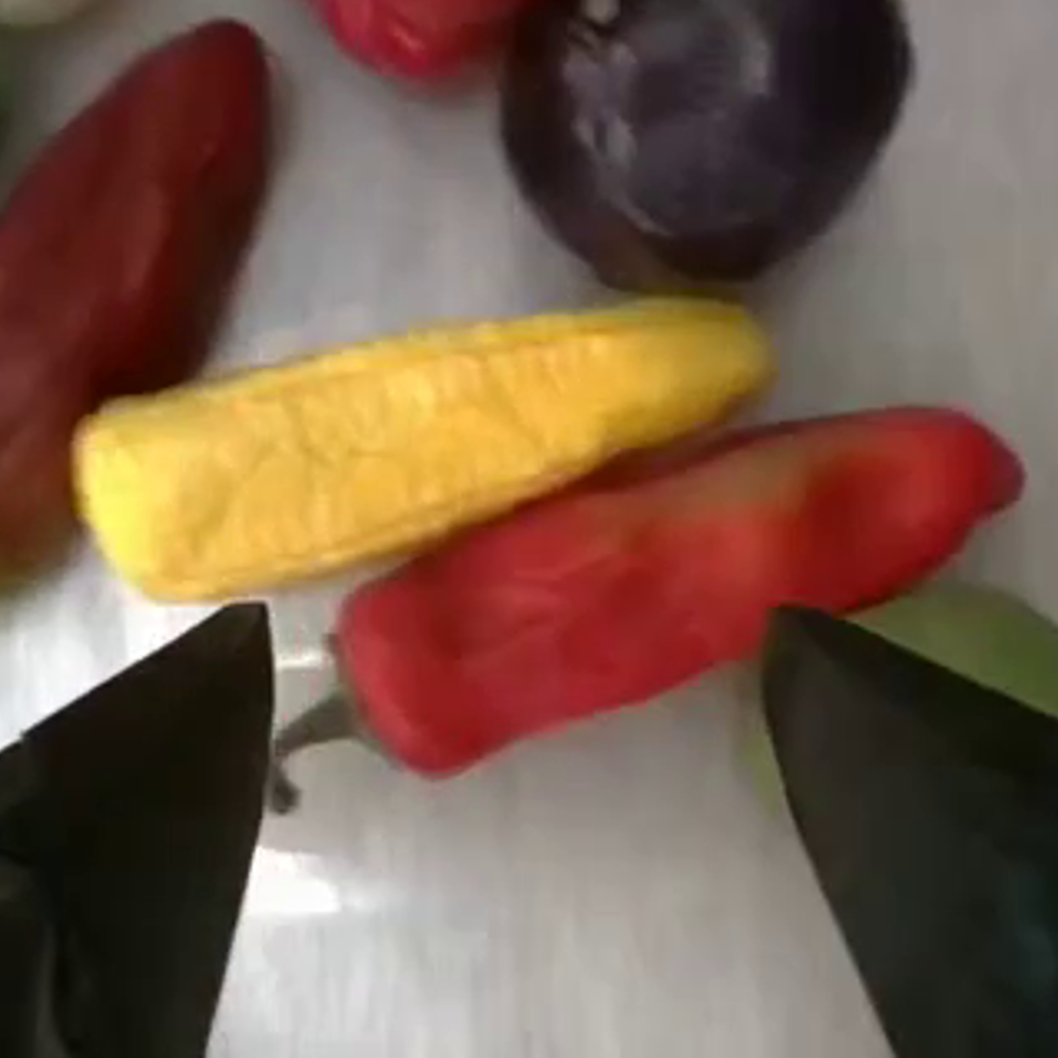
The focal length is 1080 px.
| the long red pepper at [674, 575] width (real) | 34 mm. |
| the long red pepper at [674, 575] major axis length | 110 mm. |
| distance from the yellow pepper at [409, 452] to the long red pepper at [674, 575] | 44 mm. |
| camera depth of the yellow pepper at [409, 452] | 162 mm. |
